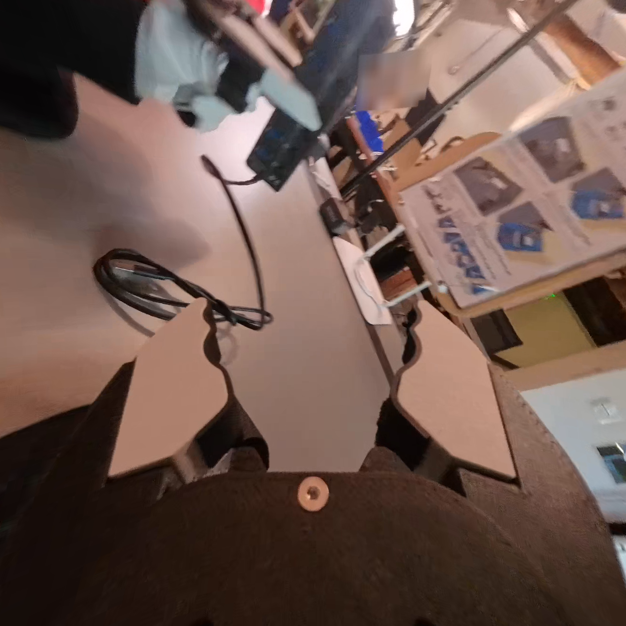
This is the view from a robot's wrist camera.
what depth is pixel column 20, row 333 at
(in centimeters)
15.4
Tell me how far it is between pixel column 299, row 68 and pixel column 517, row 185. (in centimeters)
48.2
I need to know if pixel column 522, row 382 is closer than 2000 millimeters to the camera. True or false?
false
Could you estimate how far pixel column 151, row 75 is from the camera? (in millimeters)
212
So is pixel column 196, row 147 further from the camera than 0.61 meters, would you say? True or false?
false
